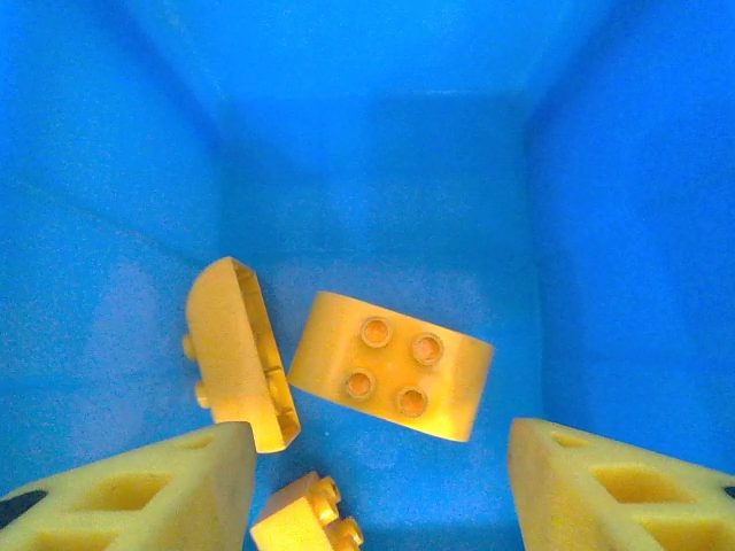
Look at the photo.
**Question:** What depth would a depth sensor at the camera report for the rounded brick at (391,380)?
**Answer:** ~13.5 centimeters

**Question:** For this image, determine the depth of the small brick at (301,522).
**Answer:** ~13.4 centimeters

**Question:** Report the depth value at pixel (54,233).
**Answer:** ~9.4 centimeters

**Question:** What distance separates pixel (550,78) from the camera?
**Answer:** ~17.4 centimeters

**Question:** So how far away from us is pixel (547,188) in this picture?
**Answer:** ~17.5 centimeters

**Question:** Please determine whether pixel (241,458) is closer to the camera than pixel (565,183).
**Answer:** yes

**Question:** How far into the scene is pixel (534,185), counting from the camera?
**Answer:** ~18.3 centimeters

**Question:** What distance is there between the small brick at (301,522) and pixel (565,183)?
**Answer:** ~14.3 centimeters

